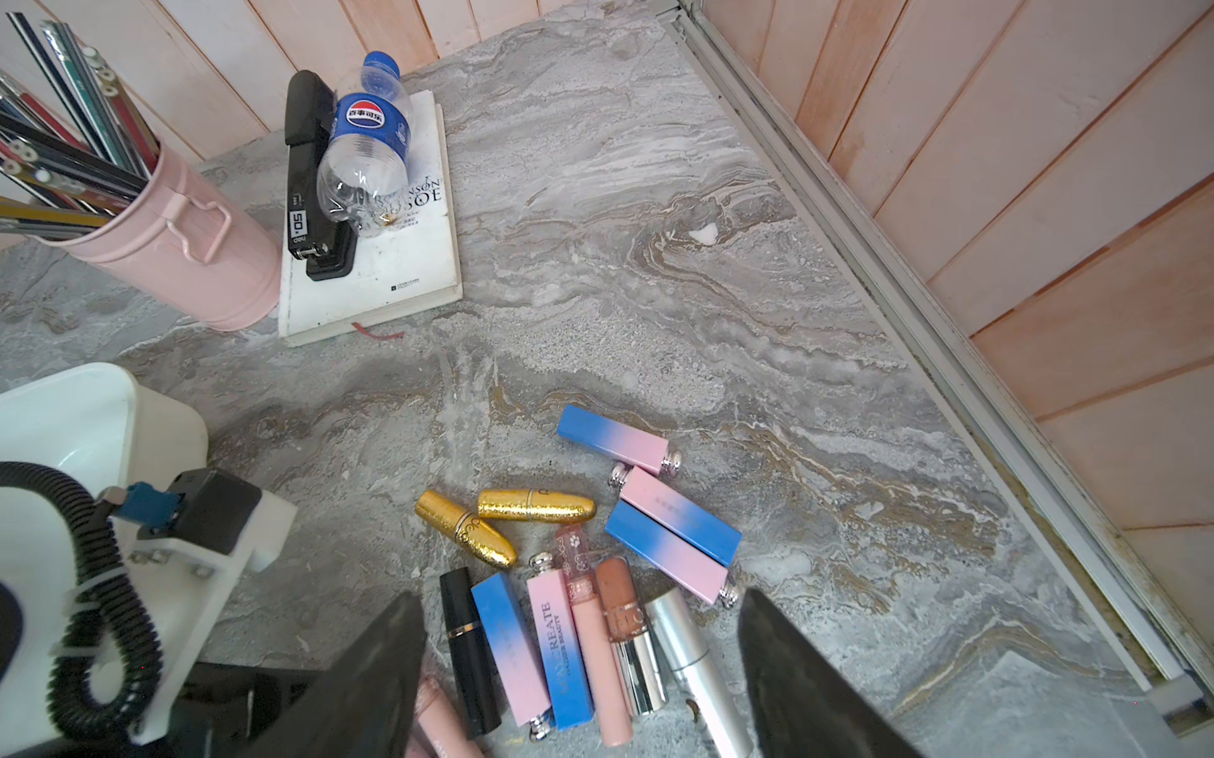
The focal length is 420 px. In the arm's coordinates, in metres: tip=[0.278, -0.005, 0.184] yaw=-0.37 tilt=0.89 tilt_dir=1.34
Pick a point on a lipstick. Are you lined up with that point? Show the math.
Lipstick: at (626, 617)
Where the gripper would land, going straight down: (632, 589)
Gap right in the image ≈ -0.004 m
Gap up in the image ≈ -0.012 m
Image right, in the arm's axes = (cos(yaw), sin(yaw)) = (cos(-0.37), sin(-0.37)) = (0.932, -0.362)
Image up, in the arm's axes = (-sin(yaw), cos(yaw)) = (0.362, 0.932)
Move = gap right · image right + gap up · image up = -0.004 · (0.932, -0.362) + (-0.012) · (0.362, 0.932) = (-0.008, -0.010) m
Target = tip + move = (0.278, -0.005) + (-0.008, -0.010) = (0.270, -0.015) m
Length of the move = √((-0.008)² + (-0.010)²) = 0.013 m
Lined up (within 0.02 m)? 0.013 < 0.02, so yes
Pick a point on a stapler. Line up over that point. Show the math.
Stapler: at (322, 243)
Where the gripper would land, going straight down: (632, 589)
Gap right in the image ≈ -0.228 m
Gap up in the image ≈ 0.227 m
Image right, in the arm's axes = (cos(yaw), sin(yaw)) = (cos(-0.37), sin(-0.37)) = (0.932, -0.362)
Image up, in the arm's axes = (-sin(yaw), cos(yaw)) = (0.362, 0.932)
Move = gap right · image right + gap up · image up = -0.228 · (0.932, -0.362) + 0.227 · (0.362, 0.932) = (-0.130, 0.294) m
Target = tip + move = (0.278, -0.005) + (-0.130, 0.294) = (0.148, 0.289) m
Length of the move = √((-0.130)² + 0.294²) = 0.321 m
Already lined up (within 0.02 m)? 0.321 ≥ 0.02, so no
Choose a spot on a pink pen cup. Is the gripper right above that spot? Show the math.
Pink pen cup: at (183, 246)
Where the gripper would land, going straight down: (632, 589)
Gap right in the image ≈ -0.297 m
Gap up in the image ≈ 0.201 m
Image right, in the arm's axes = (cos(yaw), sin(yaw)) = (cos(-0.37), sin(-0.37)) = (0.932, -0.362)
Image up, in the arm's axes = (-sin(yaw), cos(yaw)) = (0.362, 0.932)
Move = gap right · image right + gap up · image up = -0.297 · (0.932, -0.362) + 0.201 · (0.362, 0.932) = (-0.204, 0.295) m
Target = tip + move = (0.278, -0.005) + (-0.204, 0.295) = (0.074, 0.290) m
Length of the move = √((-0.204)² + 0.295²) = 0.359 m
Lined up (within 0.02 m)? 0.359 ≥ 0.02, so no
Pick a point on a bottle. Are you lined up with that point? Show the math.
Bottle: at (360, 177)
Where the gripper would land, going straight down: (632, 589)
Gap right in the image ≈ -0.185 m
Gap up in the image ≈ 0.258 m
Image right, in the arm's axes = (cos(yaw), sin(yaw)) = (cos(-0.37), sin(-0.37)) = (0.932, -0.362)
Image up, in the arm's axes = (-sin(yaw), cos(yaw)) = (0.362, 0.932)
Move = gap right · image right + gap up · image up = -0.185 · (0.932, -0.362) + 0.258 · (0.362, 0.932) = (-0.079, 0.307) m
Target = tip + move = (0.278, -0.005) + (-0.079, 0.307) = (0.199, 0.302) m
Length of the move = √((-0.079)² + 0.307²) = 0.317 m
Lined up (within 0.02 m)? 0.317 ≥ 0.02, so no
